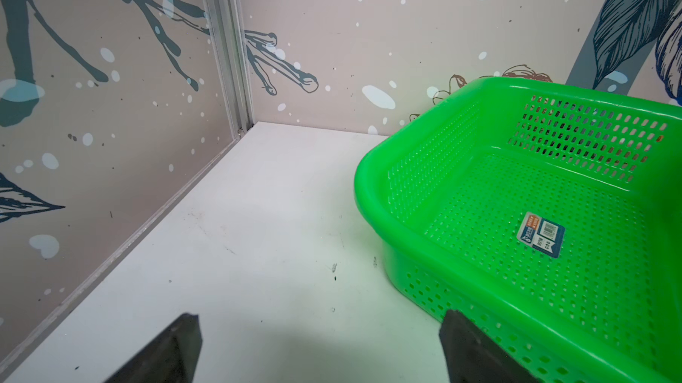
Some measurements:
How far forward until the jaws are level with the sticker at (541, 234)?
Roughly 14.7 centimeters.
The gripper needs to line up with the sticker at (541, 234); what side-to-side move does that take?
Right: 22.7 centimeters.
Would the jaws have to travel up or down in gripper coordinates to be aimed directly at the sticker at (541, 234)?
Down.
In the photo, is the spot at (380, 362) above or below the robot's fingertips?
Below.
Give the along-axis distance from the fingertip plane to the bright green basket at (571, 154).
Roughly 25.0 centimeters.
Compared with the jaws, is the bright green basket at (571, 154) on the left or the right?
Right.
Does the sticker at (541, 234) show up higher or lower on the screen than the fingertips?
Higher.
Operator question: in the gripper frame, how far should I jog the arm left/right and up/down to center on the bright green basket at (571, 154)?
Right: 33.1 centimeters, down: 3.7 centimeters.
